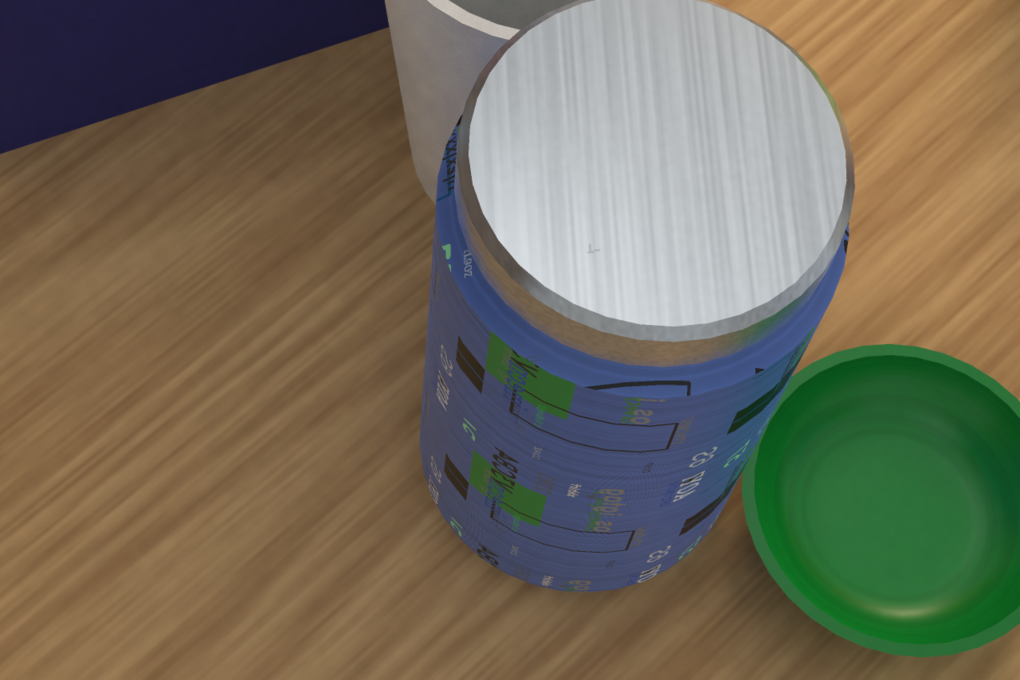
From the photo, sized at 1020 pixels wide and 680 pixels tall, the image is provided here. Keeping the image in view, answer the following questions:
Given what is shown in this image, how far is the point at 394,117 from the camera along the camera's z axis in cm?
51.1

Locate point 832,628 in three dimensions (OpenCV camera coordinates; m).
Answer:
(0.075, 0.067, 0.442)

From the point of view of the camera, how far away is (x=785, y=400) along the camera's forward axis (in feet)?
1.527

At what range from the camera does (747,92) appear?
348 millimetres

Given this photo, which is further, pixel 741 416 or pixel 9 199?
pixel 9 199

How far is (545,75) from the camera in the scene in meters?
0.346

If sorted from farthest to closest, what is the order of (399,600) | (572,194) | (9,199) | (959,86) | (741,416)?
(959,86)
(9,199)
(399,600)
(741,416)
(572,194)

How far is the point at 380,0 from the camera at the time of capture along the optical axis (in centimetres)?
50.9

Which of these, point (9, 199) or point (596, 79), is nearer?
point (596, 79)

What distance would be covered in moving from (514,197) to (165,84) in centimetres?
19.4

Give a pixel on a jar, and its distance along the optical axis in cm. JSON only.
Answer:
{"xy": [623, 282], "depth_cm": 33.0}

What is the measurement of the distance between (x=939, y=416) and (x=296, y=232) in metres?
0.170

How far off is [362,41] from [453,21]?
0.129 m

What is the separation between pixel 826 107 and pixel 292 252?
185mm

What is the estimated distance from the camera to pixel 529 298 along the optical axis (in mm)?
332

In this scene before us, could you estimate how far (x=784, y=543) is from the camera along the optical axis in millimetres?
461

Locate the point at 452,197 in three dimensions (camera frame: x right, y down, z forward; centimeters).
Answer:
(-1.1, -2.6, 35.4)

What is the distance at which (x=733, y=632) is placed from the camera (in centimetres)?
45.9
